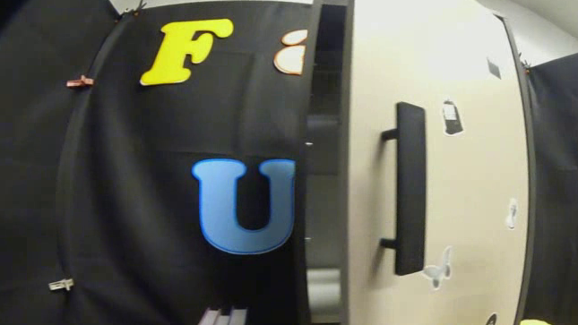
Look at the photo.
Between the point at (541, 210) and the point at (567, 232), the one lying at greater depth is the point at (541, 210).
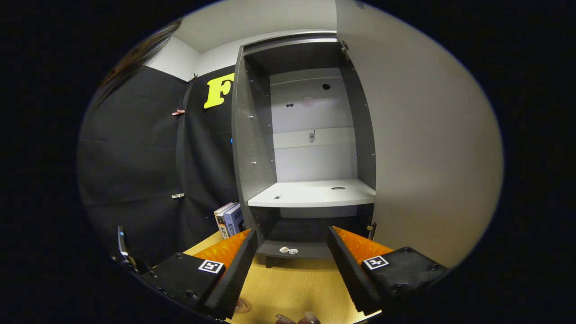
Between the point at (300, 240) and the point at (222, 263), the one lying at greater depth is the point at (300, 240).
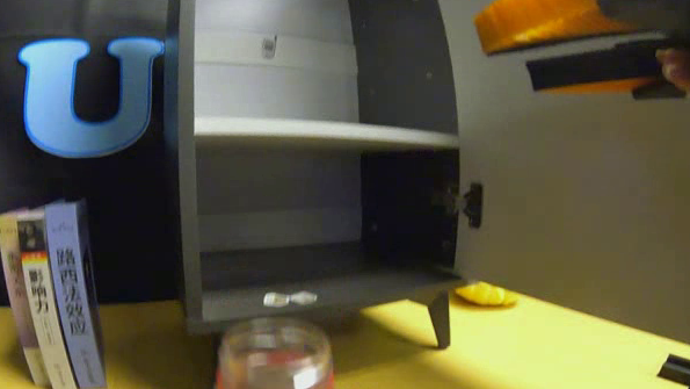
Between the point at (364, 41) and the point at (536, 235), the one lying at greater depth is the point at (364, 41).
